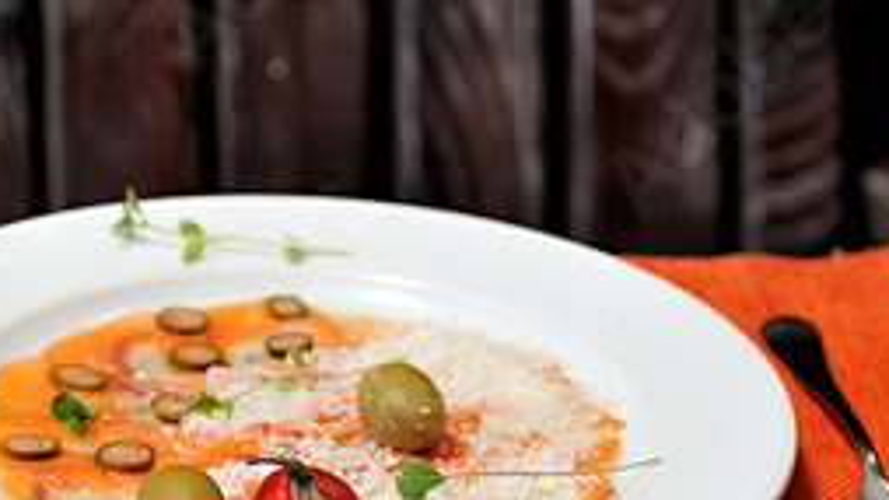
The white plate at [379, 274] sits 45 in from the camera.
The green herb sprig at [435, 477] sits 39 in from the camera.
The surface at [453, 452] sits 41 in from the camera.
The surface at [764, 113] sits 55 in from the camera.
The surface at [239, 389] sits 42 in from the camera.
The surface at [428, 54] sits 56 in from the camera.
